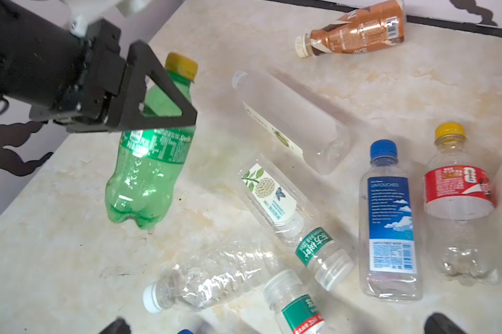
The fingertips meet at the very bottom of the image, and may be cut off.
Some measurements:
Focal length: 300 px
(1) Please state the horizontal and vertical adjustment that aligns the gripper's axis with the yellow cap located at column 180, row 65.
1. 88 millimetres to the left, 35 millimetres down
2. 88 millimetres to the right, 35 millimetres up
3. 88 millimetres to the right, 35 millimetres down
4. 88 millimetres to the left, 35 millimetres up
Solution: 4
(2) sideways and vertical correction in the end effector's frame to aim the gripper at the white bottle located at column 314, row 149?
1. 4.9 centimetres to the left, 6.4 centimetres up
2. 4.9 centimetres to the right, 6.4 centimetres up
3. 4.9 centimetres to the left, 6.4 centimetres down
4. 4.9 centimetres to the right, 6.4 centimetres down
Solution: 4
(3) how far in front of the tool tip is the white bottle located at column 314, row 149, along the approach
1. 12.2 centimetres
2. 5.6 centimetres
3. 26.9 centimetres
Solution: 3
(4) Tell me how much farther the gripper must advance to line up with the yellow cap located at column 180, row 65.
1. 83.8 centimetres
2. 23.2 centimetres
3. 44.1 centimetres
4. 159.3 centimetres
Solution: 2
